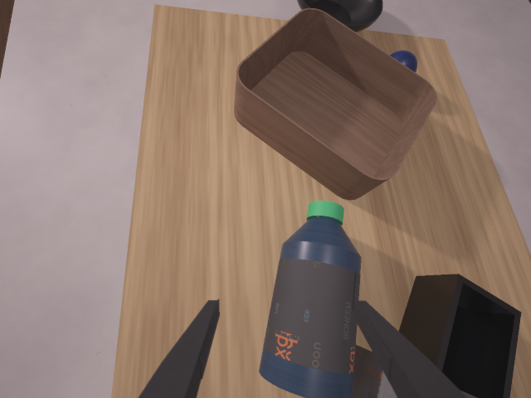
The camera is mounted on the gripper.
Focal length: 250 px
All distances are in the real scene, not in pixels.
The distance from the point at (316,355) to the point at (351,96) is 27.6 cm.
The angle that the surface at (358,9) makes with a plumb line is 57 degrees.
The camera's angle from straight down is 21 degrees.
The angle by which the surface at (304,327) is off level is 27 degrees.
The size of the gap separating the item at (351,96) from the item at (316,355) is 2.9 cm.
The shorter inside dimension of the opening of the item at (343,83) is 13.9 cm.
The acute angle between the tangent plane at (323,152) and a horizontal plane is 90 degrees.
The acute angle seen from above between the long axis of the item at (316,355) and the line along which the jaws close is 78 degrees.
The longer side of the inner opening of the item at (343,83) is 16.5 cm.
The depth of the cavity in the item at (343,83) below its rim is 5.1 cm.
